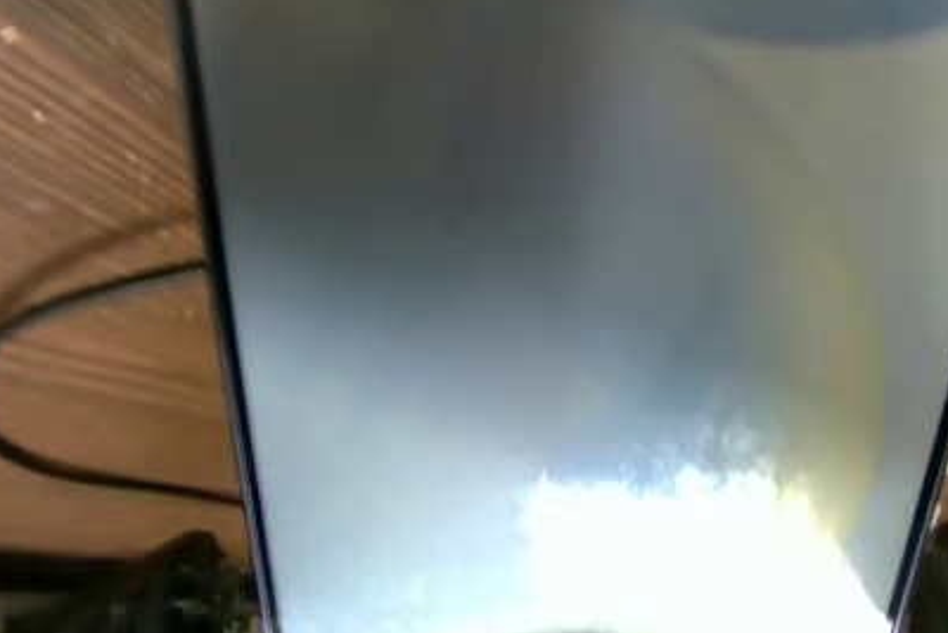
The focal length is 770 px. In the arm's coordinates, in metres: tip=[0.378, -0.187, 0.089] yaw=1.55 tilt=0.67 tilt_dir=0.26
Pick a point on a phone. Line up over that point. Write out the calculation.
Phone: at (615, 114)
Going straight down, the gripper lands at: (575, 575)
Error right in the picture ≈ 0.008 m
Error up in the picture ≈ 0.051 m
Picture right, in the arm's axes = (cos(yaw), sin(yaw)) = (cos(1.55), sin(1.55)) = (0.021, 1.000)
Picture up, in the arm's axes = (-sin(yaw), cos(yaw)) = (-1.000, 0.021)
Move = error right × picture right + error up × picture up = 0.008 × (0.021, 1.000) + 0.051 × (-1.000, 0.021) = (-0.051, 0.009) m
Goal = tip + move = (0.378, -0.187) + (-0.051, 0.009) = (0.327, -0.178) m
Length of the move = √((-0.051)² + 0.009²) = 0.052 m
Lined up already (within 0.02 m)? 0.052 ≥ 0.02, so no
